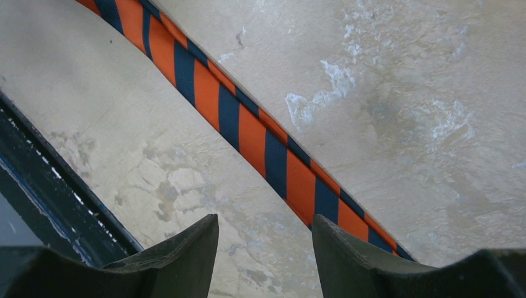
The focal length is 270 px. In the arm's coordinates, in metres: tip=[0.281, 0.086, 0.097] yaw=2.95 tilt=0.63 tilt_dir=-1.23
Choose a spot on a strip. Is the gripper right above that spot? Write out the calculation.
Strip: at (271, 150)
Spot straight below the gripper: (298, 176)
Gap right in the image ≈ -0.024 m
Gap up in the image ≈ 0.021 m
Image right, in the arm's axes = (cos(yaw), sin(yaw)) = (cos(2.95), sin(2.95)) = (-0.982, 0.190)
Image up, in the arm's axes = (-sin(yaw), cos(yaw)) = (-0.190, -0.982)
Move = gap right · image right + gap up · image up = -0.024 · (-0.982, 0.190) + 0.021 · (-0.190, -0.982) = (0.020, -0.025) m
New position = tip + move = (0.281, 0.086) + (0.020, -0.025) = (0.301, 0.061) m
Length of the move = √(0.020² + (-0.025)²) = 0.032 m
Lined up (within 0.02 m)? 0.032 ≥ 0.02, so no
